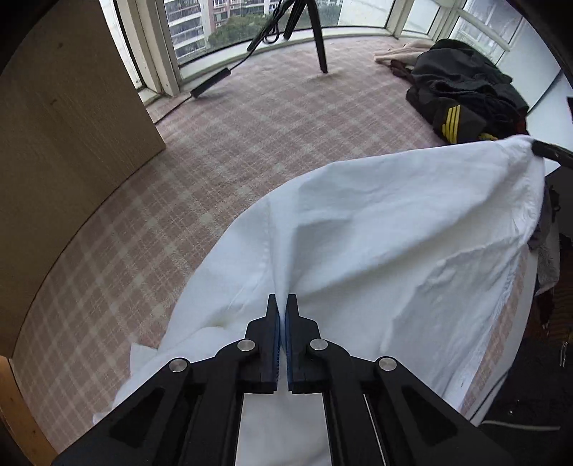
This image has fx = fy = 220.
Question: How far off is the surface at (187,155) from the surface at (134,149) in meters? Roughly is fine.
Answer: 0.08

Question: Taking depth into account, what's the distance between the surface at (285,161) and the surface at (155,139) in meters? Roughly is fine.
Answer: 0.18

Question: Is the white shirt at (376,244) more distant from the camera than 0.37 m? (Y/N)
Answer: N

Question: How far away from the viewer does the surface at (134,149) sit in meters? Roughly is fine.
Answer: 0.22

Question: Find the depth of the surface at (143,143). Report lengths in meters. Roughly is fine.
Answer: 0.23

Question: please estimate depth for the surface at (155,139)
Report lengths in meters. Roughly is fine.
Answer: 0.24

